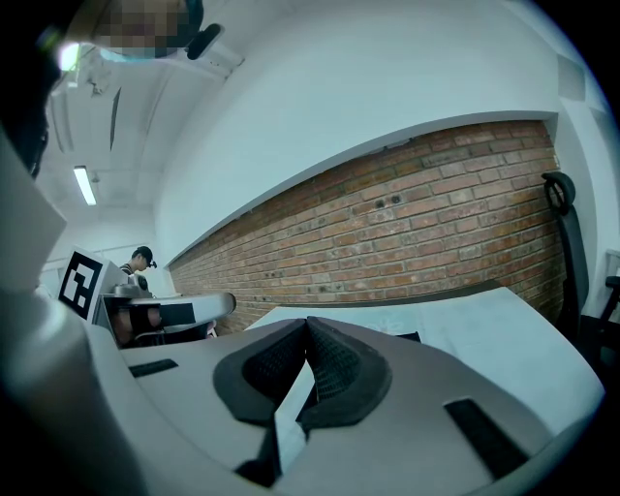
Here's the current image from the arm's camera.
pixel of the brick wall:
(437, 232)
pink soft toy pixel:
not in view
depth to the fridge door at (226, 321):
not in view
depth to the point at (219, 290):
136 cm
